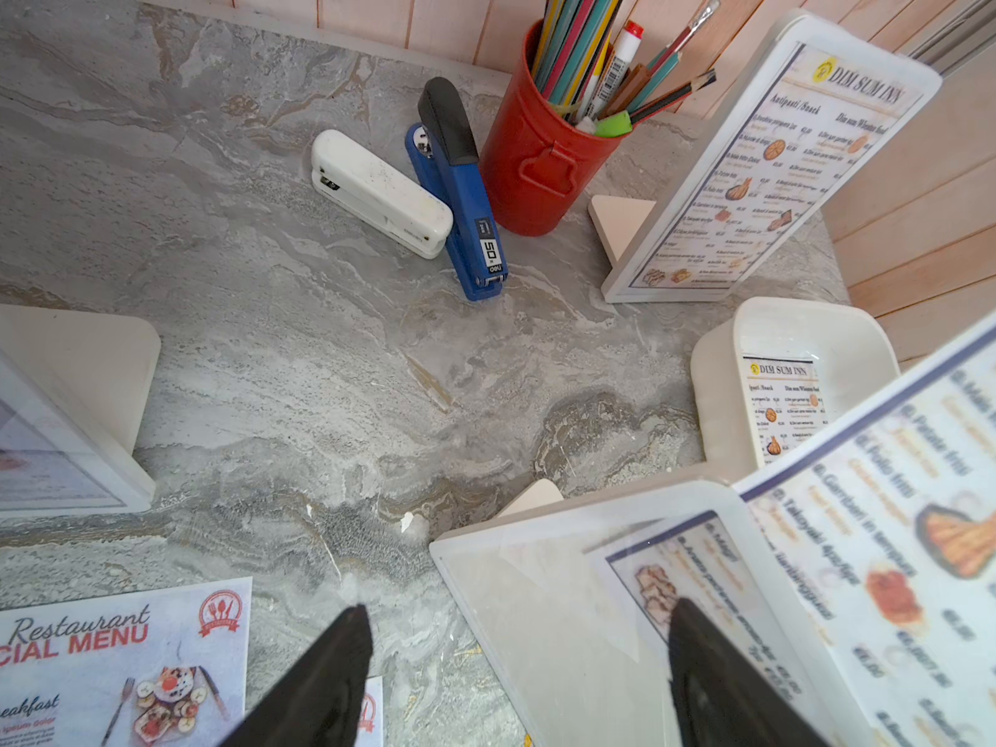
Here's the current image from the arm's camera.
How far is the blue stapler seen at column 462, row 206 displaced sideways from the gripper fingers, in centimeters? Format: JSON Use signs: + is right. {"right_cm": -4.1}
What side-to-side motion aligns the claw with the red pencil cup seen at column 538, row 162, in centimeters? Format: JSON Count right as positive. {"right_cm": 1.5}
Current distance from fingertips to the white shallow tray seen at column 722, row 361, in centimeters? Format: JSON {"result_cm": 32.6}
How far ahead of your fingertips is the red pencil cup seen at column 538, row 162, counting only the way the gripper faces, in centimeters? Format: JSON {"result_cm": 27.1}
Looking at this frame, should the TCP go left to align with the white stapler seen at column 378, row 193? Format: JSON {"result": true}
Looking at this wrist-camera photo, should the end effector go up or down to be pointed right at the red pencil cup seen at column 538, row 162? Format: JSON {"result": "up"}
